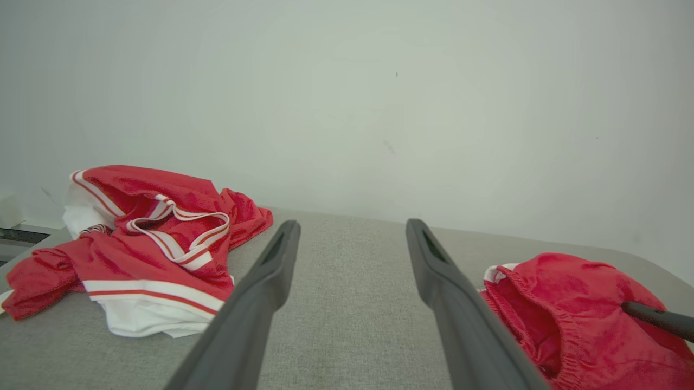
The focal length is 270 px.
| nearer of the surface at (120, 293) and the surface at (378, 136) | The surface at (120, 293) |
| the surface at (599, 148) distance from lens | 69.3 cm |
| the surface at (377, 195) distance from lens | 71.4 cm |
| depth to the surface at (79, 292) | 23.1 cm |
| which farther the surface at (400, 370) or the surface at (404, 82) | The surface at (404, 82) |
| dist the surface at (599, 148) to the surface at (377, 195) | 61.6 cm |
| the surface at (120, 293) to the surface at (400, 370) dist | 23.4 cm |
